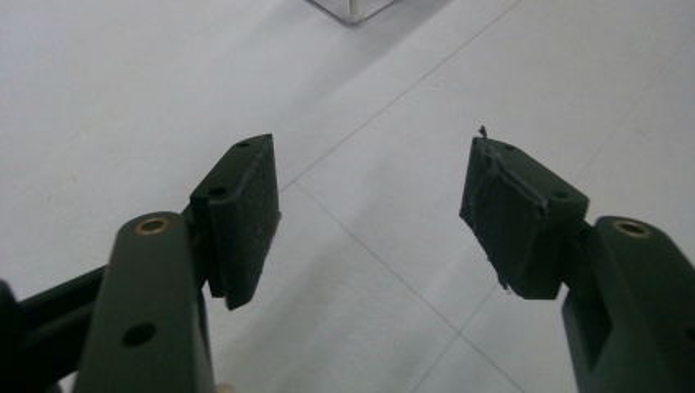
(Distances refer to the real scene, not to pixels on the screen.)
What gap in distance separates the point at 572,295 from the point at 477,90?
14.4cm

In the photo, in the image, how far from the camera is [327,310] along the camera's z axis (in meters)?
0.135

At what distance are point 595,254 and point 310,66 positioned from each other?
0.169 metres

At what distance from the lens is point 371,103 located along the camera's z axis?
0.186 m

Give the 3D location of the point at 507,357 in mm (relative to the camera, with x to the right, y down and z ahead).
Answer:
(58, 59, 129)

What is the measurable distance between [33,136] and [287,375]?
0.167m

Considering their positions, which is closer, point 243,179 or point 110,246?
point 243,179

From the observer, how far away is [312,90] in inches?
7.48

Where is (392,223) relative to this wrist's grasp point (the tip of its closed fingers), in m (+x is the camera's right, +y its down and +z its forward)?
(0.015, 0.016, 0.046)

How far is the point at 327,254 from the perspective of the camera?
14.6 centimetres

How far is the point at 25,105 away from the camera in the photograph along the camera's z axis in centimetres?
18.0

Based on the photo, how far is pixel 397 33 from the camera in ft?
0.700

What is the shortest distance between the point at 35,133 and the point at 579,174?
0.263 m

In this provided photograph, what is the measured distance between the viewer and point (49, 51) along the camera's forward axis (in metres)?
0.200

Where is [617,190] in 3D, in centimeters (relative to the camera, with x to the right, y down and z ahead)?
(12.5, -0.3, 16.4)

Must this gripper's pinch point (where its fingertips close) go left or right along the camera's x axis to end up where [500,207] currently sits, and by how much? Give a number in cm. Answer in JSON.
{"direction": "right", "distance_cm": 3.3}

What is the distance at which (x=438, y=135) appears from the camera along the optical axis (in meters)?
0.177

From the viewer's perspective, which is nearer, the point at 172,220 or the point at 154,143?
the point at 172,220

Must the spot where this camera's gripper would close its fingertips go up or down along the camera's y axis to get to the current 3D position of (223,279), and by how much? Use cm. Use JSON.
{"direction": "down", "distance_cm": 2.5}

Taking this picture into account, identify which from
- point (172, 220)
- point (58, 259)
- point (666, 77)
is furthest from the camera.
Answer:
point (666, 77)

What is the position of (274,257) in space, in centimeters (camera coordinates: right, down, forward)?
(-3.0, 2.5, 14.5)

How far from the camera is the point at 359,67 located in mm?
199

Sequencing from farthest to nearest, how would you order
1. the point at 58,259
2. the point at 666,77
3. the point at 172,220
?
1. the point at 666,77
2. the point at 58,259
3. the point at 172,220

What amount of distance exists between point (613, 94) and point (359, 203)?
0.514 feet

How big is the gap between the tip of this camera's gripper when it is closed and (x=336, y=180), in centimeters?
5.6

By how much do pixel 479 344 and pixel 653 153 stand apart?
0.443 feet

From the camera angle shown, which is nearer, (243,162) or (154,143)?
(243,162)
